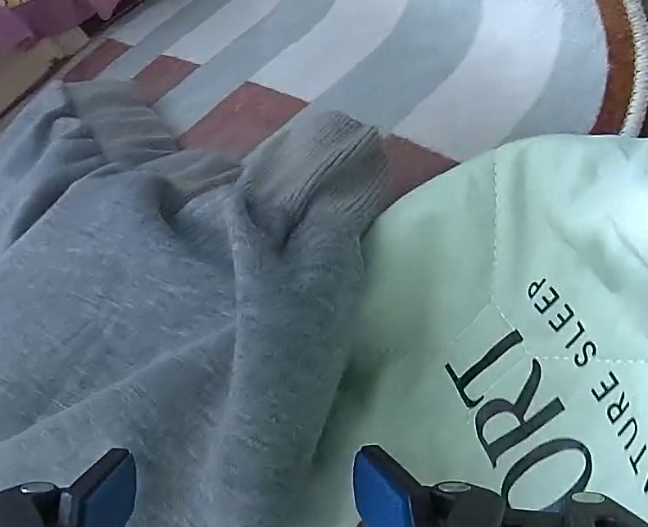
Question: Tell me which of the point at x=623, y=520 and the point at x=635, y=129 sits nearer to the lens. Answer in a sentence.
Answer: The nearer to the camera, of the point at x=623, y=520 and the point at x=635, y=129, is the point at x=623, y=520.

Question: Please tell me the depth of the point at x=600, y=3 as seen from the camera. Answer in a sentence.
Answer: The point at x=600, y=3 sits 231 mm from the camera.

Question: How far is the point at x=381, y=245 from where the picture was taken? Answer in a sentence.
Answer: The point at x=381, y=245 has a depth from the camera of 182 mm.

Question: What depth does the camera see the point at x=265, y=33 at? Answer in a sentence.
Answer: The distance from the camera to the point at x=265, y=33 comes out to 413 mm.

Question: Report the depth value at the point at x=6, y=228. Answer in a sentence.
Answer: The point at x=6, y=228 sits 272 mm from the camera.

